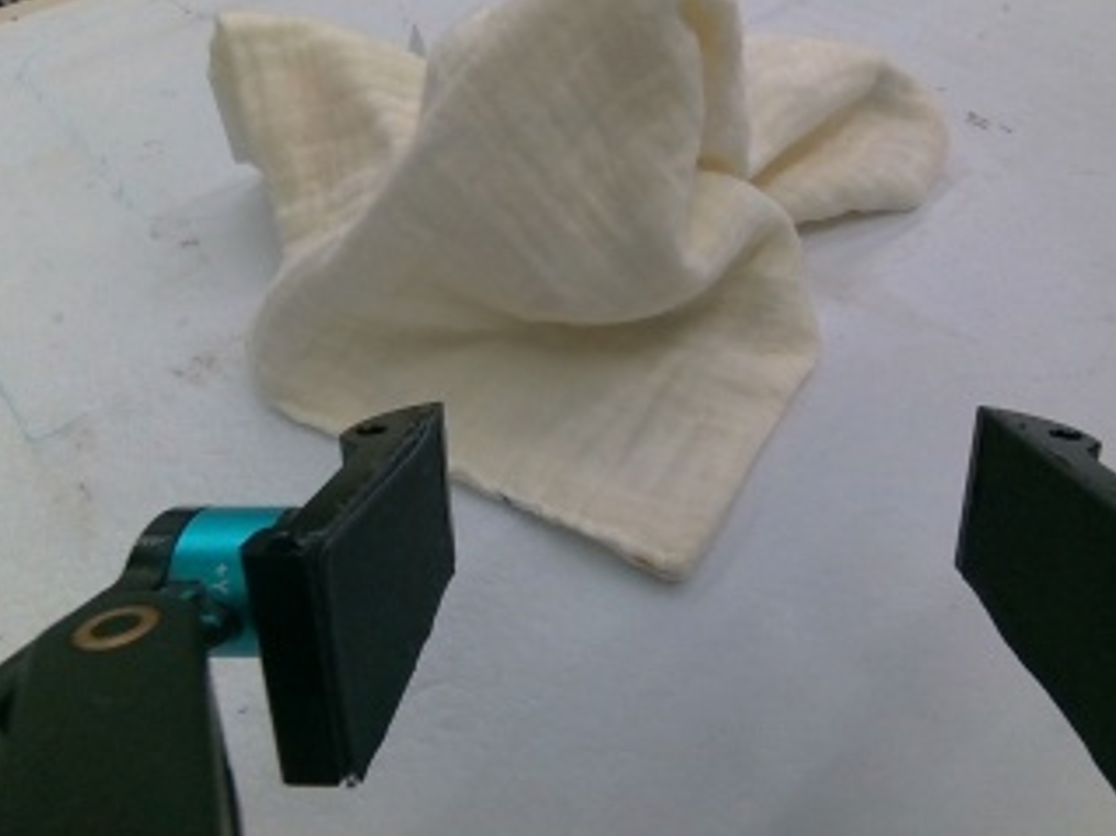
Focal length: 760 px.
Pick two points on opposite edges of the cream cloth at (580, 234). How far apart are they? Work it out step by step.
Physical span ≈ 17.8 cm
Opposite edges: (214, 76), (818, 337)
Span in the image = √((818 - 214)² + (337 - 76)²) = 658 px
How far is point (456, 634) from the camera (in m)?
0.146
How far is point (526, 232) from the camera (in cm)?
15.4
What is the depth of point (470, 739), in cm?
13.3
